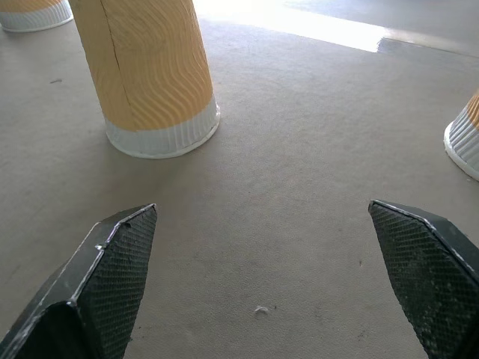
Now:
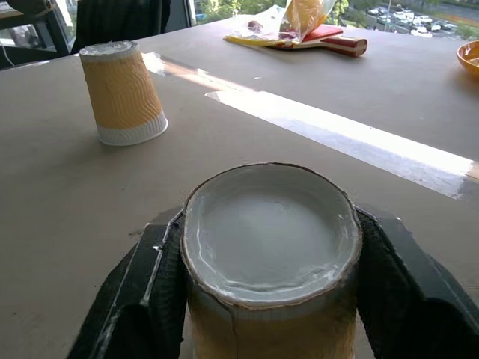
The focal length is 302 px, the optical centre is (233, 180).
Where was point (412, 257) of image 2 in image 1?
on the gripper
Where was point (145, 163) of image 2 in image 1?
[53, 39]
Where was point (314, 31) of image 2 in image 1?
out of view
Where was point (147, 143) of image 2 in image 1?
[51, 26]
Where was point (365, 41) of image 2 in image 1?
out of view
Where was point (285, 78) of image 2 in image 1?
out of view
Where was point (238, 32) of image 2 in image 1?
out of view
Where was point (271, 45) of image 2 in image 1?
out of view
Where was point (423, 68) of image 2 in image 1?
out of view
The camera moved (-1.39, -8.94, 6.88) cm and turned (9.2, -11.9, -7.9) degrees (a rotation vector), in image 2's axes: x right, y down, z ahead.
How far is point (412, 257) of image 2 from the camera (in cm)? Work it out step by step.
Same point in image 1: it moves with the camera, so can't triangulate
Depth ≈ 6.4 cm
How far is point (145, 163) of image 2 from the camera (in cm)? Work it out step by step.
Same point in image 1: (53, 39)
Lens distortion: small
With the camera's turn undone = (53, 39) rotated by (-9.2, 11.9, 7.9) degrees = (152, 88)
Parallax in y = 88 − 163 = -75 px
Pixels from centre = 88 − 180 = -92 px
Depth = (focal length × move down − pixels from centre × move ahead) ÷ parallax = (302 × (-8.94) − (-92) × 6.88) ÷ (-75) = (-2699.88 − (-632.96)) ÷ (-75) = -2066.92 ÷ (-75) = 27.6 cm
